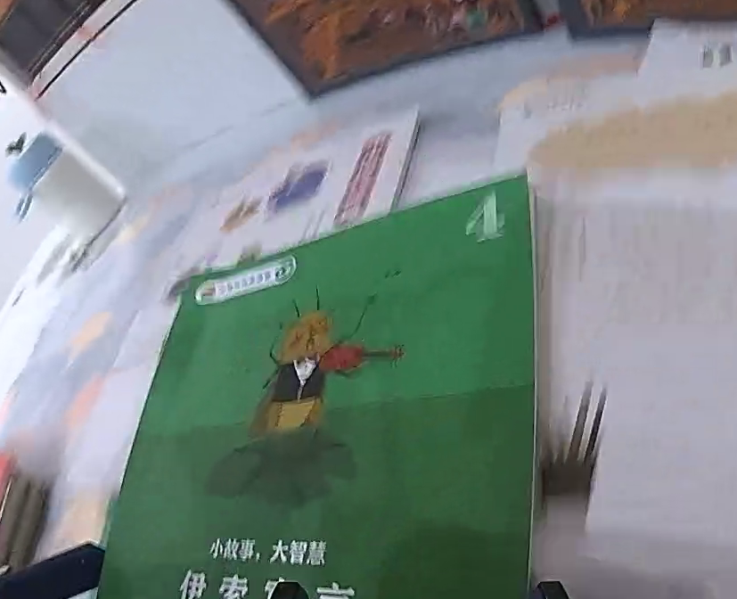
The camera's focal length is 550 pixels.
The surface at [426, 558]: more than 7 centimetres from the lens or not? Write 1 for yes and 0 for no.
1

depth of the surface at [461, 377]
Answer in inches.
Roughly 6.0 inches from the viewpoint.

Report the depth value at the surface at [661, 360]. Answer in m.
Its depth is about 0.126 metres.

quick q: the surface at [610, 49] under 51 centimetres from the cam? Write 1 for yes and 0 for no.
1

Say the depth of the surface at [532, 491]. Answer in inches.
Close to 4.8 inches.

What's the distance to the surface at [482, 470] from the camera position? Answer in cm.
I'd say 13.1 centimetres.

